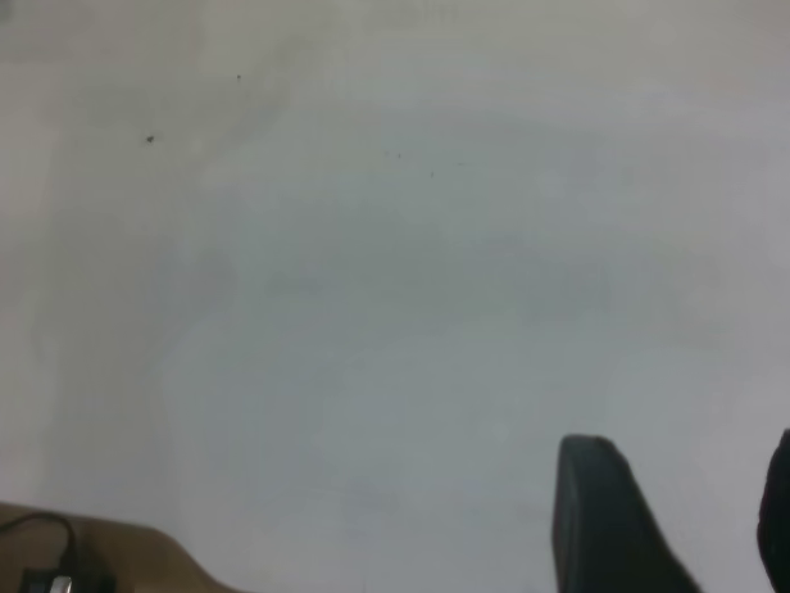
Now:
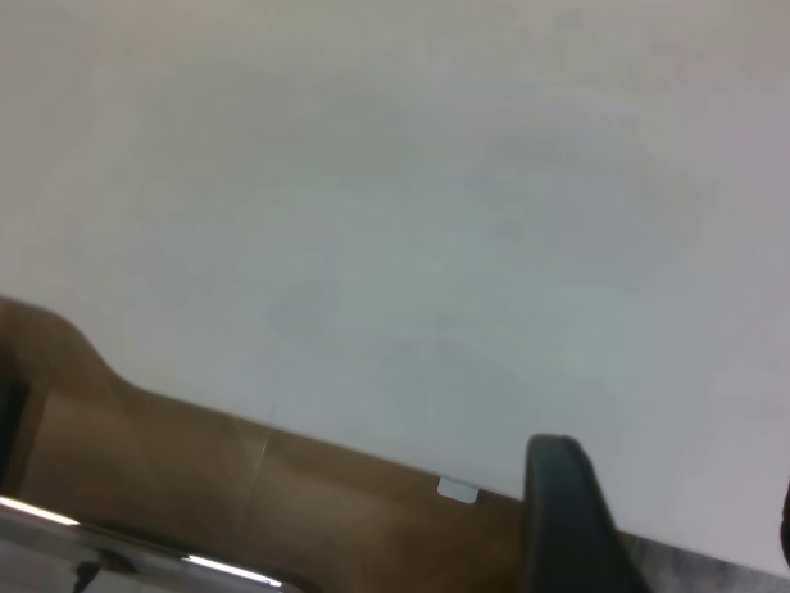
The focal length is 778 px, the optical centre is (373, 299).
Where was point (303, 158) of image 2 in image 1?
[350, 348]
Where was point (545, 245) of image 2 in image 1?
[589, 394]
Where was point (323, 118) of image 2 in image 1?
[363, 309]
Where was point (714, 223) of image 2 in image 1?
[747, 349]
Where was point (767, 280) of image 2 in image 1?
out of view
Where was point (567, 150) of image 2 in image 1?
[592, 302]
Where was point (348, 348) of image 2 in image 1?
[419, 523]
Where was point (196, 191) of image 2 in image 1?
[259, 395]
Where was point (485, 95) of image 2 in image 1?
[506, 264]
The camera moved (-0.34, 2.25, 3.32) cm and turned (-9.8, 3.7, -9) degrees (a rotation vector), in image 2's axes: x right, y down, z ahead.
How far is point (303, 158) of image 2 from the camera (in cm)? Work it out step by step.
Same point in image 1: (350, 348)
Lens distortion: small
With the camera's turn undone = (350, 348) rotated by (9.8, -3.7, 9) degrees = (302, 207)
Disparity in y = 207 − 158 = 49 px
Pixels from centre = 207 − 299 = -92 px
Depth = (focal length × move down − pixels from centre × move ahead) ÷ disparity = (778 × 2.25 − (-92) × 3.32) ÷ 49 = (1750.5 − (-305.44)) ÷ 49 = 2055.94 ÷ 49 = 42.0 cm
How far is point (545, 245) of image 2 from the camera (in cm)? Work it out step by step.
Same point in image 1: (589, 394)
Lens distortion: small
With the camera's turn undone = (589, 394) rotated by (9.8, -3.7, 9) degrees = (527, 288)
Disparity in y = 288 − 245 = 43 px
Pixels from centre = 288 − 299 = -11 px
Depth = (focal length × move down − pixels from centre × move ahead) ÷ disparity = (778 × 2.25 − (-11) × 3.32) ÷ 43 = (1750.5 − (-36.52)) ÷ 43 = 1787.02 ÷ 43 = 41.6 cm
